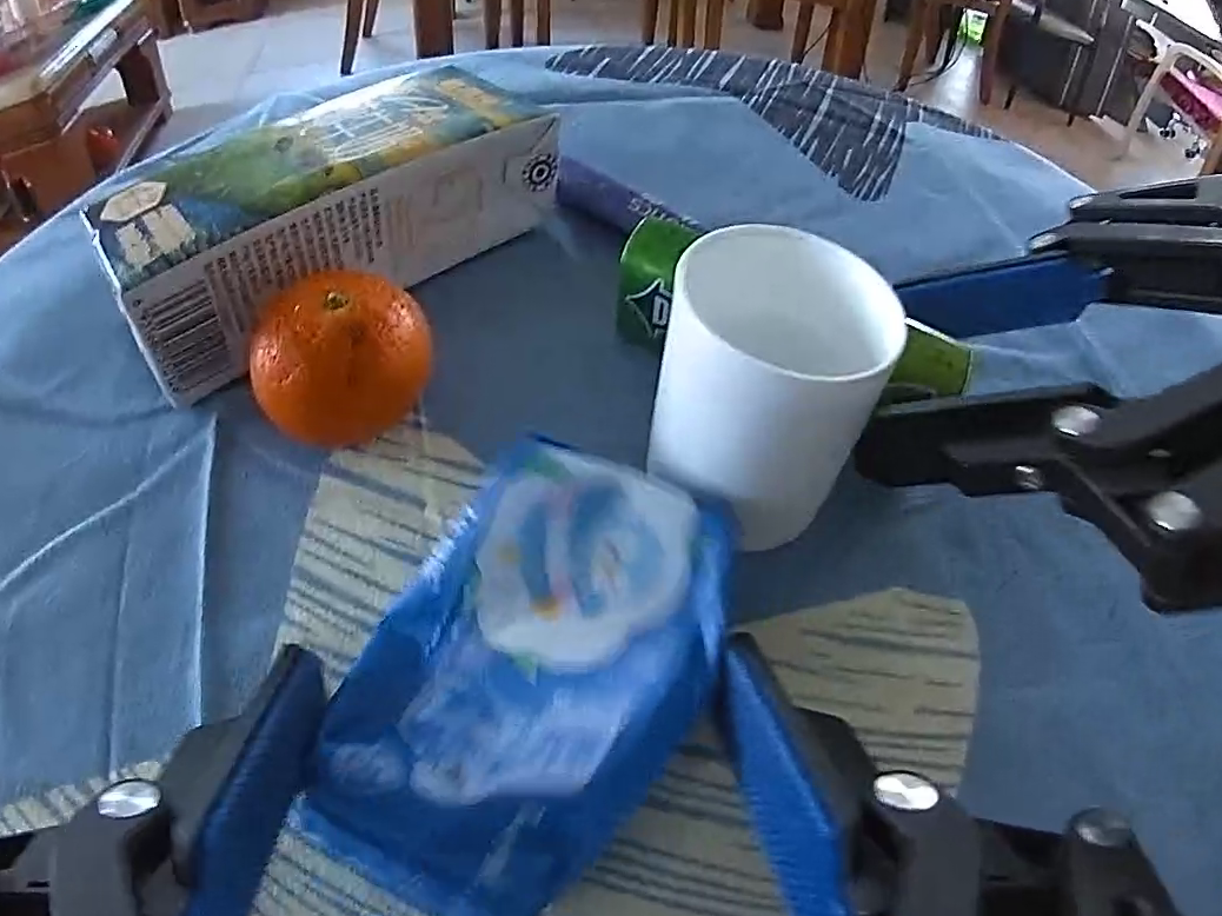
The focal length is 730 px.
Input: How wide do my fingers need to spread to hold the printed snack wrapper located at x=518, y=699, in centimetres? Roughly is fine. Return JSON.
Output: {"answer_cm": 5}
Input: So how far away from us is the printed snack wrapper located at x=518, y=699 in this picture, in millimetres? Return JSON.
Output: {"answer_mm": 107}
